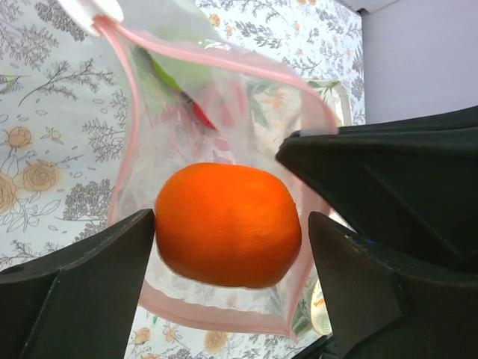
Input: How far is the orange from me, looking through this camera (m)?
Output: Somewhere near 0.122m.
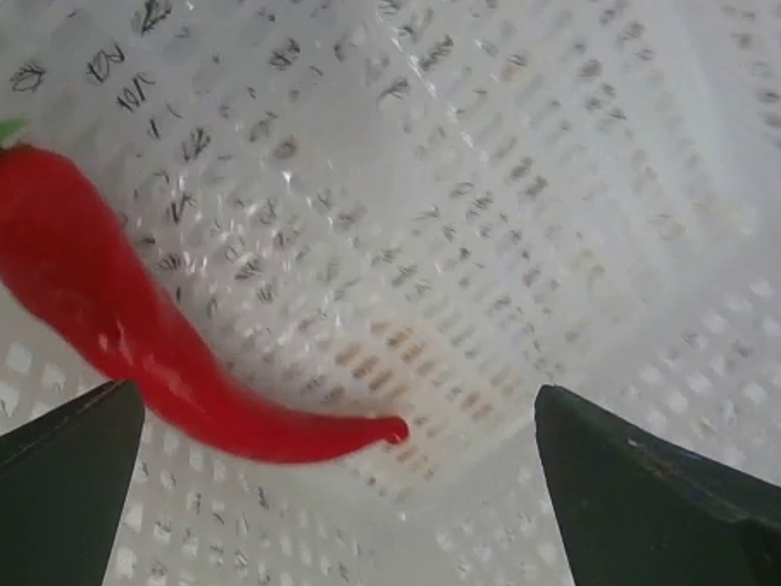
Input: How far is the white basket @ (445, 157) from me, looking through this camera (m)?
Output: Somewhere near 0.211m.
